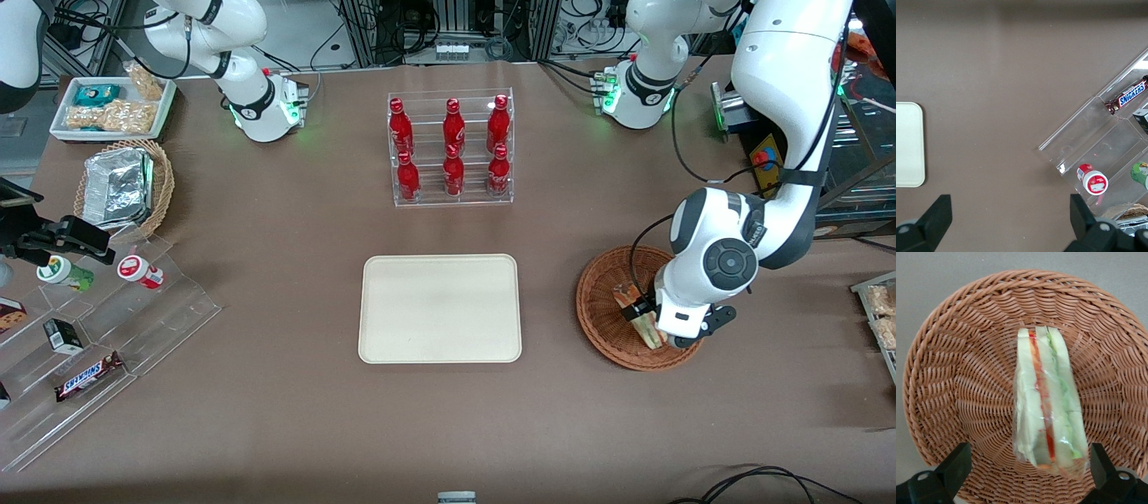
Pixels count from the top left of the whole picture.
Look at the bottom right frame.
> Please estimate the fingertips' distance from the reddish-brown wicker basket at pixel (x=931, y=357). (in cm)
15.8 centimeters.
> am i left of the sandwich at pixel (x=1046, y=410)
Yes.
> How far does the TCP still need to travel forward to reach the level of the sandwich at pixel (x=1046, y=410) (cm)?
0.9 centimeters.
